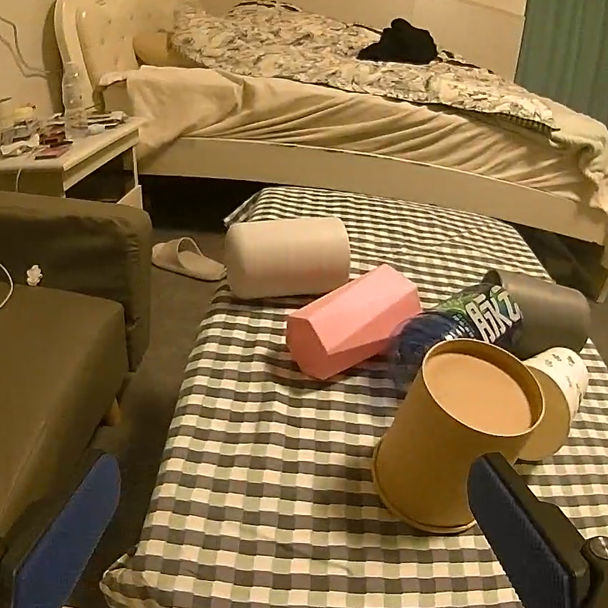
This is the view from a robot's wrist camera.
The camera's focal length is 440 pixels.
- If a laser pointer held at the pink block at pixel (x=338, y=331) put its dot on the brown paper cup at pixel (x=473, y=402), in which direction across the image was it shining, left or right?
= right
- Suppose a toss meant for the pink block at pixel (x=338, y=331) hit the white paper cup at pixel (x=560, y=373) instead. Did it go wide to the right or left of the target, as seen by the camera?
= right
- Would tapping the white paper cup at pixel (x=560, y=373) from the left move it closer to the middle of the image?
= no
